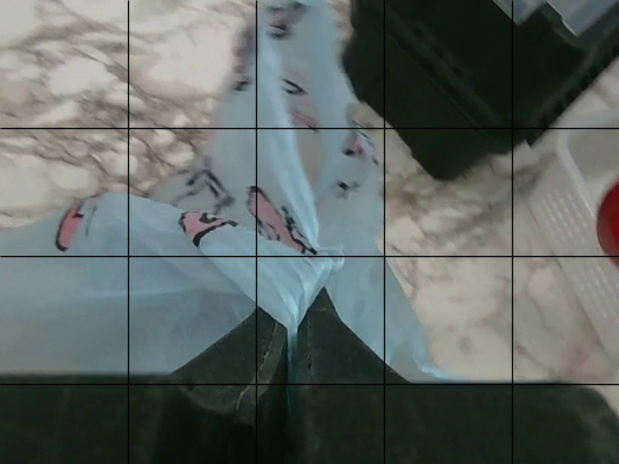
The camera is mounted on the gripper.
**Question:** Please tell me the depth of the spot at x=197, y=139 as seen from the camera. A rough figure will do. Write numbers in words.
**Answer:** forty-nine centimetres

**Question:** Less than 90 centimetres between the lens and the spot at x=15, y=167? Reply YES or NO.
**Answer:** YES

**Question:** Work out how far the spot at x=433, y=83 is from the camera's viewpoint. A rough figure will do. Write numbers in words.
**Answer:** forty-six centimetres

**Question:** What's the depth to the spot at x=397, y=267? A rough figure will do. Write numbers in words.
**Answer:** fifty centimetres

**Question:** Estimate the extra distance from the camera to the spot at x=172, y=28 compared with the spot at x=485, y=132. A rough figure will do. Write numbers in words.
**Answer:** eight centimetres

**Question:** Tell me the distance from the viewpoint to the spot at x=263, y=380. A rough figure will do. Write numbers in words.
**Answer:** eight centimetres

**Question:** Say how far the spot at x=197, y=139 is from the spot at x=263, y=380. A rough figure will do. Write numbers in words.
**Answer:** forty-four centimetres

